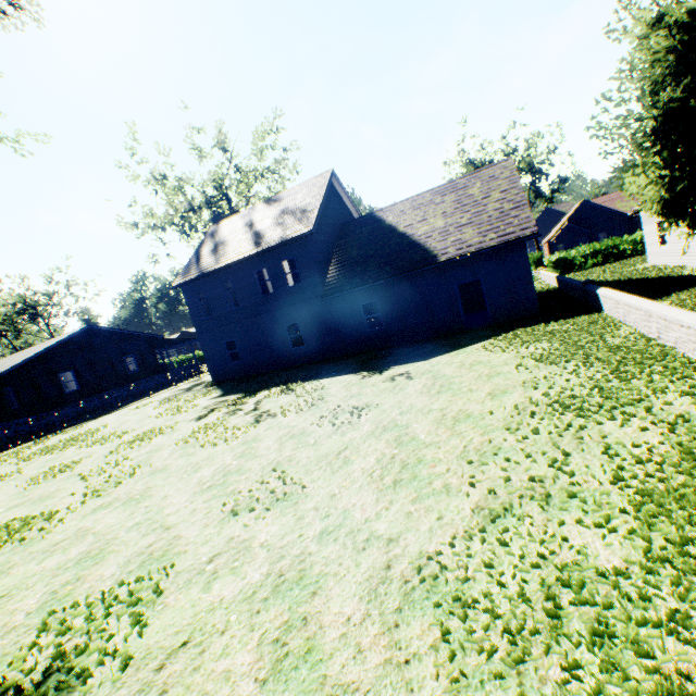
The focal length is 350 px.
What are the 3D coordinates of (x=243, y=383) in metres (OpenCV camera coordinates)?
(-6.00, 2.02, 19.91)

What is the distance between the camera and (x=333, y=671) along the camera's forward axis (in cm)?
279

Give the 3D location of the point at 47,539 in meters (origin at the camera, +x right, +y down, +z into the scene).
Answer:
(-5.77, 3.68, 6.68)

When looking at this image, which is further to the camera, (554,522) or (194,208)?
(194,208)

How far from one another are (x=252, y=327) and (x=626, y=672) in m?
21.1

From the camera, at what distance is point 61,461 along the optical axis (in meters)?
13.0

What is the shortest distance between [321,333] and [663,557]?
17.6 meters

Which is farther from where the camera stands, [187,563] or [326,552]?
[187,563]

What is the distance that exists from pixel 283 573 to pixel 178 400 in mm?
18150

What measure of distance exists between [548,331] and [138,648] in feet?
41.4

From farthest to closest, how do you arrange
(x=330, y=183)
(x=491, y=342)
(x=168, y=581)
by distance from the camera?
(x=330, y=183) → (x=491, y=342) → (x=168, y=581)

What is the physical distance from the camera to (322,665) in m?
2.87

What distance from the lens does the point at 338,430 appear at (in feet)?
26.7

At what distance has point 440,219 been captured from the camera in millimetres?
18188

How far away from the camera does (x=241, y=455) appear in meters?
8.30

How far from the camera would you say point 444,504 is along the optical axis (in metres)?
4.45

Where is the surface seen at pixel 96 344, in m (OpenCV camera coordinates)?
(-20.95, -0.32, 28.95)

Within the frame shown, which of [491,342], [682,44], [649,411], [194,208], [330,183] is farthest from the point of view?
[194,208]

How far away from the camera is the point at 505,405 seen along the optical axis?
693 cm

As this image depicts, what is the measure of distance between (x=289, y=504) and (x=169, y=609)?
197 cm

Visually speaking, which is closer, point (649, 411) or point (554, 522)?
point (554, 522)

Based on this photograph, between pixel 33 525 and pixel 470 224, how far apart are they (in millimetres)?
18488

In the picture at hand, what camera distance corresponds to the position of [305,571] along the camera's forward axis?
396 centimetres
